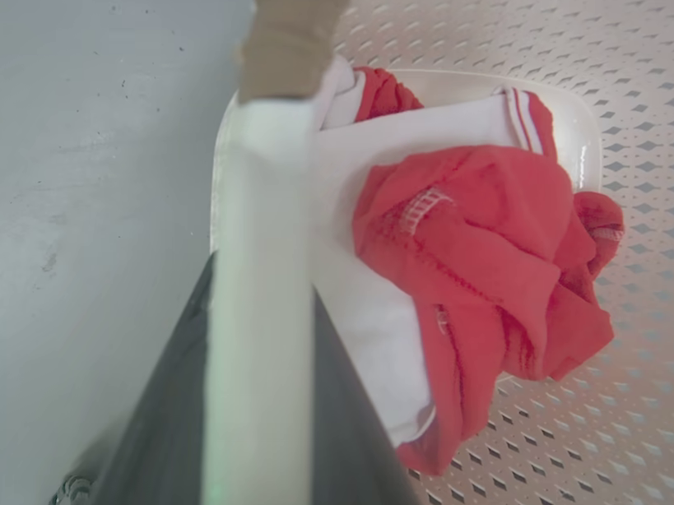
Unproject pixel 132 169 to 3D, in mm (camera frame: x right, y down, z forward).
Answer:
(-174, -71, 318)

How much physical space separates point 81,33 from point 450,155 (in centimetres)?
30.7

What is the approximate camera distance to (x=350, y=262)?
175 mm

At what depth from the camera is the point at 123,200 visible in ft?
1.06

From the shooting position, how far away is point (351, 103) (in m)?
0.18

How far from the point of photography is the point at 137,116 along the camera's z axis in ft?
1.01

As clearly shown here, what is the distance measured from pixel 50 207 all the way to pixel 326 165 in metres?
0.27

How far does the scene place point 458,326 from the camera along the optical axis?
179mm

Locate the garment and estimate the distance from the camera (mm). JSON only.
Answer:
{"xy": [481, 237], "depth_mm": 164}

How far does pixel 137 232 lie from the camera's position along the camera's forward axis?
33.3 cm

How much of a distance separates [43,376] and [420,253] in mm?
374

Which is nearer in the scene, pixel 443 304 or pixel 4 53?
pixel 443 304

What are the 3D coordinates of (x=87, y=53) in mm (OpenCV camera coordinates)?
(-200, -163, 288)

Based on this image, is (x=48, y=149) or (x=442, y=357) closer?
(x=442, y=357)

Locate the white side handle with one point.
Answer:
(267, 178)

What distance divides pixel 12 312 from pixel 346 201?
0.34 meters

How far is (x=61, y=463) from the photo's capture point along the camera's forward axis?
14.57 inches

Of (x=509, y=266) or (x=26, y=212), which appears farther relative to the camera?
(x=26, y=212)

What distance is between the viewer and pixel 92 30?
28.5 cm
